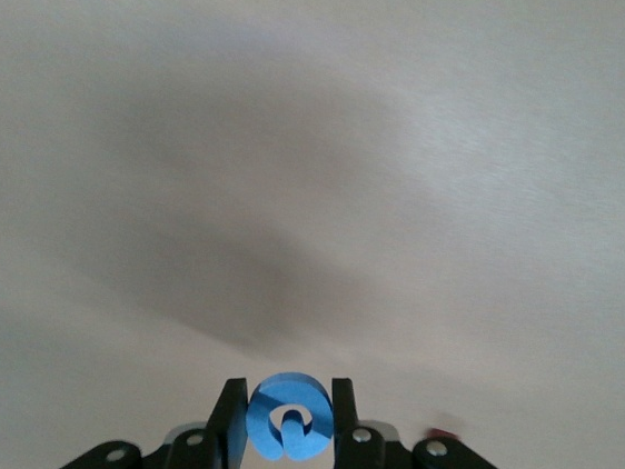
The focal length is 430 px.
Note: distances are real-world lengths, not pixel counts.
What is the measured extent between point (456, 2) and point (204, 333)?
0.185 metres

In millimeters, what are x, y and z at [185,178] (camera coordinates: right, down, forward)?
(-57, -25, 195)

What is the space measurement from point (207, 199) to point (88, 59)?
77 millimetres

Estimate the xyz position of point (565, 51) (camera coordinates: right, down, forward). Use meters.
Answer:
(0.101, -0.073, 0.171)

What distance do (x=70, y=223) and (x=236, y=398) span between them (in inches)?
4.90

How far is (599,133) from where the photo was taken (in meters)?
0.178

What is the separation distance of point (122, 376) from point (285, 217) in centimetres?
12.2

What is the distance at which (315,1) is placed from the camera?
0.174 meters

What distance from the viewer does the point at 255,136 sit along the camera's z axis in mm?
188

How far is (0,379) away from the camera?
228 mm

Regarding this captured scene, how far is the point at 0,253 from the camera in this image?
0.210m

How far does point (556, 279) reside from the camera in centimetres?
19.4

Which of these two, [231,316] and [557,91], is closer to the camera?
[557,91]

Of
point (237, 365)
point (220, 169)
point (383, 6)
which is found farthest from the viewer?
point (237, 365)

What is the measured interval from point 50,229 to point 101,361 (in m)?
0.072

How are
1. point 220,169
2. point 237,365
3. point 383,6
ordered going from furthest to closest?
point 237,365 > point 220,169 > point 383,6

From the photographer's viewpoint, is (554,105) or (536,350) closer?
(554,105)

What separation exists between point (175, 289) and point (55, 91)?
102 mm

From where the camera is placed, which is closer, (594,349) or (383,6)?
(383,6)

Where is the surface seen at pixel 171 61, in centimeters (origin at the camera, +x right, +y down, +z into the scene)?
(-5.9, -7.3, 18.3)

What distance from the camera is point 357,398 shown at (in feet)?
0.711

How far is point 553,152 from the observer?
181 mm

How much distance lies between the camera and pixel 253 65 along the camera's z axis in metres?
0.181
